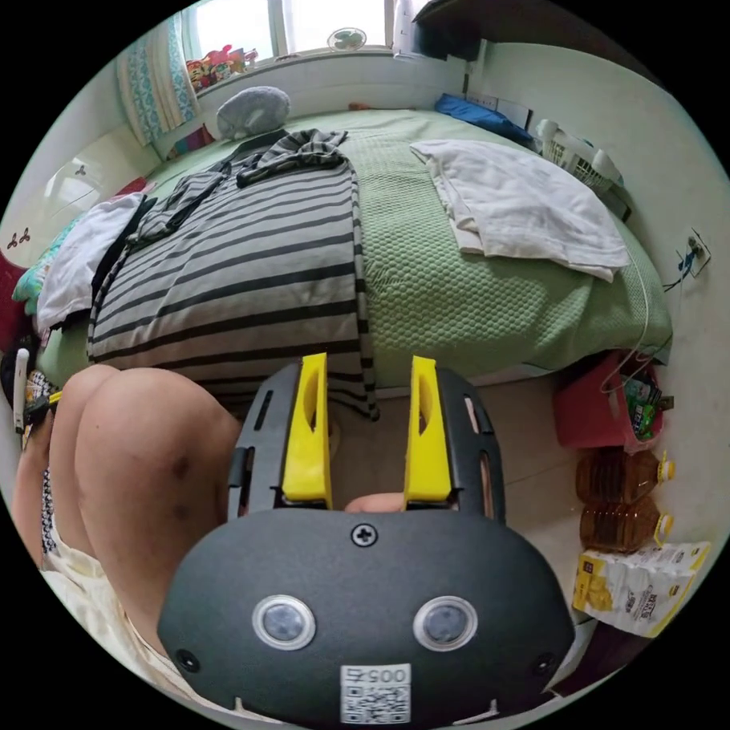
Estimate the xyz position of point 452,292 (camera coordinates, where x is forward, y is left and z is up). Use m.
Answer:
(0.197, -0.083, 0.069)

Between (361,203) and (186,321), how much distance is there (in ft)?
0.79

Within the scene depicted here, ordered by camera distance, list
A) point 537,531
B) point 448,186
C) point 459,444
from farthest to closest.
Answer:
1. point 537,531
2. point 448,186
3. point 459,444

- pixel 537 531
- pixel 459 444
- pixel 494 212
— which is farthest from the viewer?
pixel 537 531

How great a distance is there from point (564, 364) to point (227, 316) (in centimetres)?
41.1

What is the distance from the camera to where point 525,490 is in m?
0.48

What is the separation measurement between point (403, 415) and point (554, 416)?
19.75 inches

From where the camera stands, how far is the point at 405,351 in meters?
0.21

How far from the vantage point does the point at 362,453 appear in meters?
0.56

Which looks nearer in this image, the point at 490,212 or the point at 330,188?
the point at 490,212

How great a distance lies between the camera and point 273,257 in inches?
7.72

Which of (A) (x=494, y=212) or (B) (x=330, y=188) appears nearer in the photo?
(A) (x=494, y=212)

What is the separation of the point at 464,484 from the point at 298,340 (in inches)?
7.09

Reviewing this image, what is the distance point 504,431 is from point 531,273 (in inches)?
20.16

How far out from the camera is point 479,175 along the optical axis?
0.21m

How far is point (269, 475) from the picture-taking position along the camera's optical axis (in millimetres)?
63

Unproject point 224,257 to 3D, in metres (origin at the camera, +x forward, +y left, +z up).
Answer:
(0.204, 0.156, 0.118)

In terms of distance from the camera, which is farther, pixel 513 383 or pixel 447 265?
pixel 513 383

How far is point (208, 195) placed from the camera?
1.018 ft

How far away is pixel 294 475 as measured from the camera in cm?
6.4

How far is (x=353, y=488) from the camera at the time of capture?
52.8 cm

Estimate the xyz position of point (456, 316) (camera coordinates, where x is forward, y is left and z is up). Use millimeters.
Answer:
(201, -88, 47)

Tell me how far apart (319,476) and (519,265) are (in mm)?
257
